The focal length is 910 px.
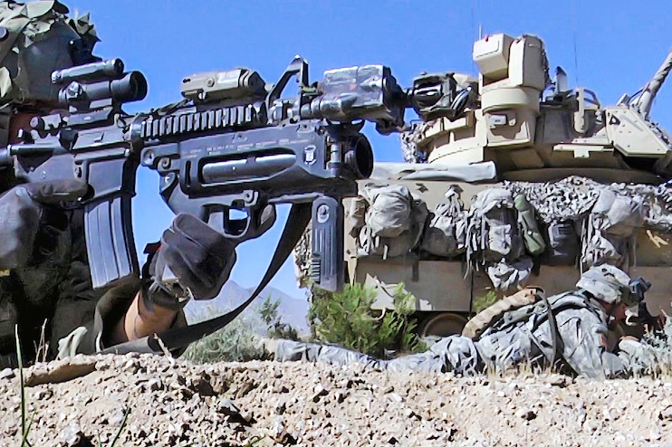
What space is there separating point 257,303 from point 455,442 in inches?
313

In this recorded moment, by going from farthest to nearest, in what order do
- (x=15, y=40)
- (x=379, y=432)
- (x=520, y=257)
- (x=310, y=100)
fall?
1. (x=520, y=257)
2. (x=15, y=40)
3. (x=310, y=100)
4. (x=379, y=432)

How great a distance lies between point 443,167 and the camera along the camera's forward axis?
11.9 meters

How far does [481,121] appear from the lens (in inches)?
501

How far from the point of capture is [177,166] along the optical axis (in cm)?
434

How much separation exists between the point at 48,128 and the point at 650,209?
29.1 ft

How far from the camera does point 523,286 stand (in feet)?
37.0

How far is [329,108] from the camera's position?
3840mm

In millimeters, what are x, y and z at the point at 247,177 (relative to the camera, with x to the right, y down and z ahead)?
(-404, -209, 4134)

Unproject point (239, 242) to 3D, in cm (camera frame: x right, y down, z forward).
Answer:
(-46, 9, 429)

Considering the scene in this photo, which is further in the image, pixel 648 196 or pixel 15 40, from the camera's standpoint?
pixel 648 196

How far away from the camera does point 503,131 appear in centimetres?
1238

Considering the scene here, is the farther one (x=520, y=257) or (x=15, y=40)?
(x=520, y=257)

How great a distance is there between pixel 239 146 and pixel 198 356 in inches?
117

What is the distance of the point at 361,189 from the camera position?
11230 millimetres

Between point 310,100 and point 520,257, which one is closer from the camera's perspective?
point 310,100

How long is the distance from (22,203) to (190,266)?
0.97 metres

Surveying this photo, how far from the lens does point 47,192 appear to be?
456 cm

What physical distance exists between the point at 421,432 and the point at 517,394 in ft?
1.61

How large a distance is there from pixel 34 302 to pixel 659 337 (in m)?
5.53

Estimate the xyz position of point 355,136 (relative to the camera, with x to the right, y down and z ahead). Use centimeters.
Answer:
(8, -38, 392)

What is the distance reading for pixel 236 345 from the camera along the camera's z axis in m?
7.54

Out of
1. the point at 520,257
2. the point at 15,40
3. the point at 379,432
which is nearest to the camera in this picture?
the point at 379,432
